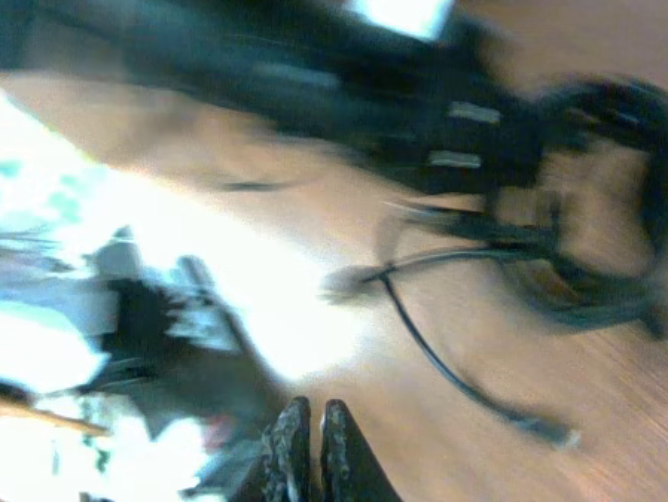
**In the actual world, the spot at (304,225) is how far from the spot at (127,179)? Use a full sentence.**
The Euclidean distance from the spot at (304,225) to the spot at (127,179) measures 400 mm.

**Quick one: depth of the spot at (304,225)? Use a full sentence.**
Looking through the camera, the spot at (304,225) is about 518 mm away.

**Depth estimate for the spot at (625,322), please. Tell me briefly.**
The spot at (625,322) is at a depth of 323 mm.

**Camera-to-spot at (406,63) range? Tell me briefly.**
The spot at (406,63) is at a depth of 189 mm.

**Which is nearer to the camera, would you say: the spot at (522,42) or the spot at (448,379)? Use a full sentence.**
In this photo, of the spot at (522,42) and the spot at (448,379), the one closer to the camera is the spot at (448,379).

**Please determine how far apart the spot at (448,379) and the spot at (522,42) are. Use a full sentence.**
The spot at (448,379) and the spot at (522,42) sit about 340 mm from each other.

**Give me the depth of the spot at (127,179). Tell me briefly.**
The spot at (127,179) sits 765 mm from the camera.

